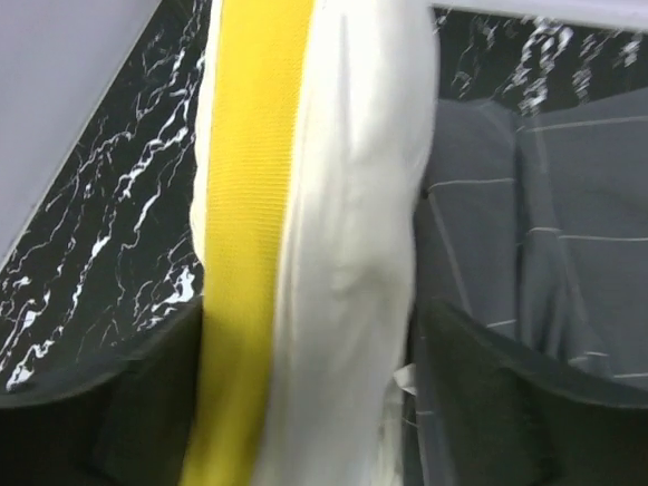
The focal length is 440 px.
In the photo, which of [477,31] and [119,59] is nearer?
[477,31]

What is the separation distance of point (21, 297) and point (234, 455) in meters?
0.476

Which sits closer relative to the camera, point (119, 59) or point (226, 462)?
point (226, 462)

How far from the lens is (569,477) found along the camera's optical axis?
0.248ft

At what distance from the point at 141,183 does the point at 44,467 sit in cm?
48.7

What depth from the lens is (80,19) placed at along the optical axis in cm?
58.0

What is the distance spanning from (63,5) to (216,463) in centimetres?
63.3

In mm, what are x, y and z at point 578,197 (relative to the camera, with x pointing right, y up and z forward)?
(215, 38, 368)

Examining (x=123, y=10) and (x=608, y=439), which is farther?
(x=123, y=10)

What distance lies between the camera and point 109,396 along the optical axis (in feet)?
0.294

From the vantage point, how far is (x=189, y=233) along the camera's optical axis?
1.563ft

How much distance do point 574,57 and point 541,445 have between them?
0.492m

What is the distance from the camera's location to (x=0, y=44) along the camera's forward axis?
0.501m

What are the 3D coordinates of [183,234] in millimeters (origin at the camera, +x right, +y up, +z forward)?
(-154, 9, 477)

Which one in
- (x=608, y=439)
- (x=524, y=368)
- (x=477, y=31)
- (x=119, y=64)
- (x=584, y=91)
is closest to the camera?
(x=608, y=439)

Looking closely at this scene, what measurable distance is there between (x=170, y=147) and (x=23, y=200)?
205 millimetres

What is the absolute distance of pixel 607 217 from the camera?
1.161 ft

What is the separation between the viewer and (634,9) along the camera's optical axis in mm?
455

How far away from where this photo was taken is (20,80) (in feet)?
1.744

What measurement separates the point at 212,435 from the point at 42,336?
42.8 cm

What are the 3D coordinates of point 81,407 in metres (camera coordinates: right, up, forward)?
(-0.045, -0.031, 0.079)

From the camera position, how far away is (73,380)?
8.7cm

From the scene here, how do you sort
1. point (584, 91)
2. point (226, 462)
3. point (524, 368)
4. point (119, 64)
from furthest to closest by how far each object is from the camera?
point (119, 64), point (584, 91), point (226, 462), point (524, 368)
